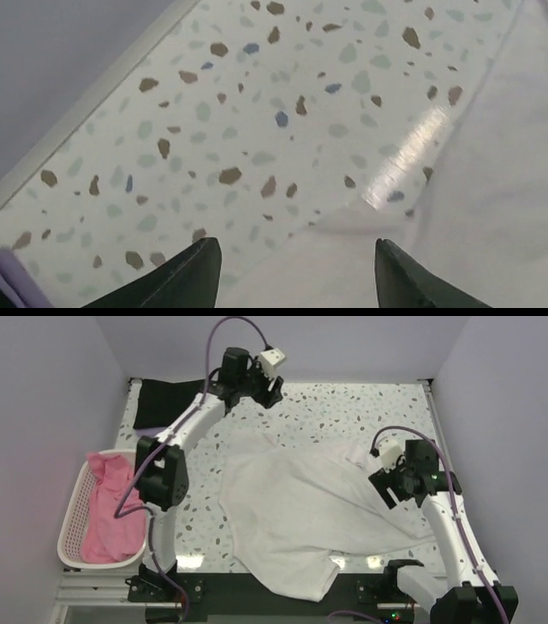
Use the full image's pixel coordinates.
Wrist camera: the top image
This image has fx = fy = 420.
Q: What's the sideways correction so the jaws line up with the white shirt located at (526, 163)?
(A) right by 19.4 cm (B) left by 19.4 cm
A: A
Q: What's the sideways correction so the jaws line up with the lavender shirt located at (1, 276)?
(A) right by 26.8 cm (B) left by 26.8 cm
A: B
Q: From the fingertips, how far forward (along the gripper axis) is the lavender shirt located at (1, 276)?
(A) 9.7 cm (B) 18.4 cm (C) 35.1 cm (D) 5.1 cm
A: A
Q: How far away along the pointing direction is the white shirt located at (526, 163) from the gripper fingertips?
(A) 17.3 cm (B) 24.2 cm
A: A
